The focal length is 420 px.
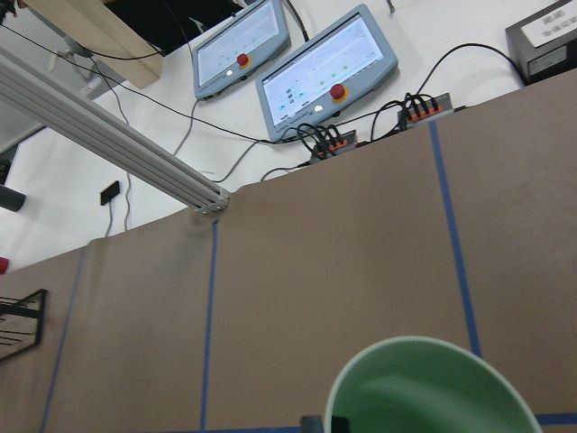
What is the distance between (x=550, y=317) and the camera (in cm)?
44.6

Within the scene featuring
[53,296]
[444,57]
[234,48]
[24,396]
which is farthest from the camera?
[234,48]

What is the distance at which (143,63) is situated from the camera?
1.29m

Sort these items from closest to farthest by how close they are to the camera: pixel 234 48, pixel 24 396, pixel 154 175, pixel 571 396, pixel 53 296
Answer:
1. pixel 571 396
2. pixel 154 175
3. pixel 24 396
4. pixel 53 296
5. pixel 234 48

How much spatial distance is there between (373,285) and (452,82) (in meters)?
0.41

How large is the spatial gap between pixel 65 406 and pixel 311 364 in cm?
53.5

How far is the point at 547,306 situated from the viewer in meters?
0.45

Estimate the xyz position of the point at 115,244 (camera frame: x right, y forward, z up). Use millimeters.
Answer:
(-377, 908, -65)

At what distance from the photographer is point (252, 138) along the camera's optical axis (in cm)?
97.4

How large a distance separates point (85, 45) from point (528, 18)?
1.15 meters

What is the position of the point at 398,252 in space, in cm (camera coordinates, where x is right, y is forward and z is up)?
(14.9, 56.4, -5.0)

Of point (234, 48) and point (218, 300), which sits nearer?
point (218, 300)

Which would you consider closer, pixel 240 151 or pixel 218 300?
pixel 218 300

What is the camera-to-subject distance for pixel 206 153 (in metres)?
1.05

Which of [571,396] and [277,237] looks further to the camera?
[277,237]

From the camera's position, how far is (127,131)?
1.929 feet

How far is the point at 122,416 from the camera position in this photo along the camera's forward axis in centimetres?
70.8

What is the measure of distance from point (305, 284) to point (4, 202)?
131.4 cm

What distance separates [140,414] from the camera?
0.69m

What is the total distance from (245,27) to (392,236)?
0.80 meters

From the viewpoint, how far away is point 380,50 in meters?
0.82

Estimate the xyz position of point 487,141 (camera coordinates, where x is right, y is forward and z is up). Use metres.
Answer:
(0.266, 0.558, 0.099)

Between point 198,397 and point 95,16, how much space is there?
106.5cm
